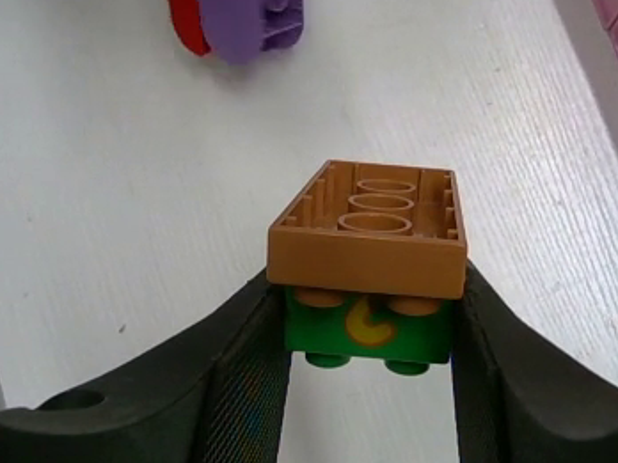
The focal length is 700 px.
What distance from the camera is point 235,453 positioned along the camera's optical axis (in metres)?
0.095

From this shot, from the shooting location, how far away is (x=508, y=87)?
0.351 meters

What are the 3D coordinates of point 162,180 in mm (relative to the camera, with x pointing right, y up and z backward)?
(-75, 27, -374)

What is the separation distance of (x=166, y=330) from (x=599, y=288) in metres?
0.218

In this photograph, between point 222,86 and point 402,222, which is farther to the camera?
point 222,86

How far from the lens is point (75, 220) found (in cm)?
37.9

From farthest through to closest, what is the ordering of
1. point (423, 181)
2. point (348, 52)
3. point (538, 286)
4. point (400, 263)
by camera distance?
point (348, 52)
point (538, 286)
point (423, 181)
point (400, 263)

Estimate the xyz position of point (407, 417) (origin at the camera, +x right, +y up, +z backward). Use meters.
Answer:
(0.049, -0.091, -0.341)

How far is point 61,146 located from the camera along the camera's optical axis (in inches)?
15.15

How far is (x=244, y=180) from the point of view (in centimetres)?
36.7

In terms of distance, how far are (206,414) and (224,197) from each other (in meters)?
0.291

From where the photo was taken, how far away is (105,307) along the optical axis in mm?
371

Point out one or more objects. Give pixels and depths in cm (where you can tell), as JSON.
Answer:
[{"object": "green brick", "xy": [364, 329], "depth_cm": 12.3}, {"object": "orange brick", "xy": [370, 226]}]

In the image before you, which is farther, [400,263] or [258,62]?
[258,62]

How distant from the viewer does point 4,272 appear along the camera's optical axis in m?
0.382

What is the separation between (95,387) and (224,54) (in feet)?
0.855

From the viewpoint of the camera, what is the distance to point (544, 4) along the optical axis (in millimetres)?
352

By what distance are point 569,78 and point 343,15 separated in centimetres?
12.4
